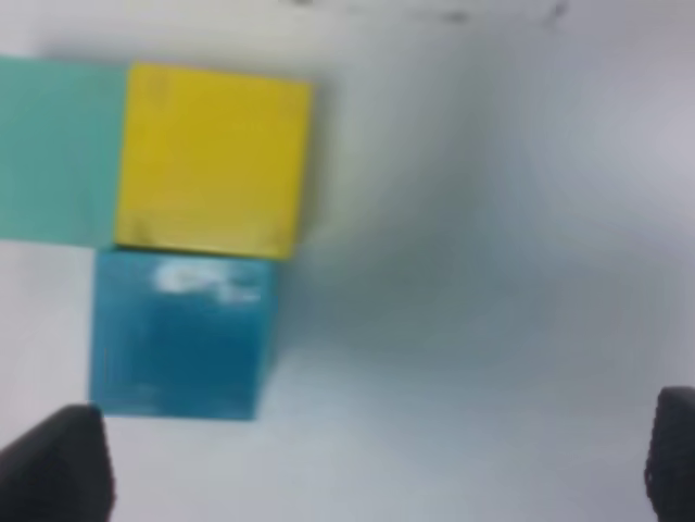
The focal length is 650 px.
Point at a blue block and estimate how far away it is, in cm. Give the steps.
Location: (148, 315)
Opposite edges: (94, 331), (267, 341)
Apparent size = √((267 − 94)² + (341 − 331)²) = 173 px
True size ≈ 3.9 cm
Depth = focal length × true size / apparent size = 650 × 3.9 / 173 = 14.7 cm
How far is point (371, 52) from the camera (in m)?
0.178
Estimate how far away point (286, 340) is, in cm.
18.6
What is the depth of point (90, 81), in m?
0.146
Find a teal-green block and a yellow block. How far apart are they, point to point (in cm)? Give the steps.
Teal-green block: pixel (61, 108), depth ≈ 14.6 cm
Yellow block: pixel (213, 151), depth ≈ 14.8 cm
Gap across the image ≈ 3.4 cm
Depth gap = 14.8 − 14.6 = 0.2 cm
Straight-line distance = √(gap across the image² + depth gap²) = √(3.4² + 0.2²) = 3.4 cm
